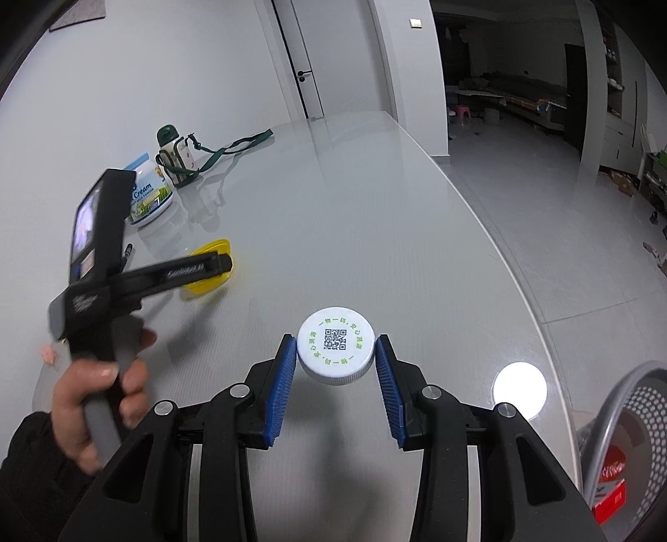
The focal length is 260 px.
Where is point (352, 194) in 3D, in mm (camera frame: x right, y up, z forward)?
(25, 126, 342)

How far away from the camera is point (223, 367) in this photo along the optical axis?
196 mm

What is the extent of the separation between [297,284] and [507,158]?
2.775 m

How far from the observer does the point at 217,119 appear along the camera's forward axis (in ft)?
4.382

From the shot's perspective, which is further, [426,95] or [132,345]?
[426,95]

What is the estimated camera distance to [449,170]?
1875mm

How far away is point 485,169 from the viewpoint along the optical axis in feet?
5.944

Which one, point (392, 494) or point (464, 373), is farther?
point (464, 373)

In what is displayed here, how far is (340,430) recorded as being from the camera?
0.147 metres

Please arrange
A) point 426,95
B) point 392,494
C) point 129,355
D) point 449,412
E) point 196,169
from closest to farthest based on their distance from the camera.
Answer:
point 449,412 → point 392,494 → point 129,355 → point 196,169 → point 426,95

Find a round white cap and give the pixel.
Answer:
[335,350]

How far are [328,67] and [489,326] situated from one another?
2470 millimetres

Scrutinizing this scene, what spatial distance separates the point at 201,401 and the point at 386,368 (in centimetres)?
16.6

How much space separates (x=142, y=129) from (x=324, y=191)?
1346 mm

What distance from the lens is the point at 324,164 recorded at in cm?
44.6

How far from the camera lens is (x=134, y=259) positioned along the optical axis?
1.291 feet

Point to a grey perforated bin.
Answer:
(625, 438)

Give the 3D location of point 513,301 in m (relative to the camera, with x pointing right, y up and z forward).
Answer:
(0.150, -0.014, 0.177)

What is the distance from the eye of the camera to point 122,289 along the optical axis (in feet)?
0.389
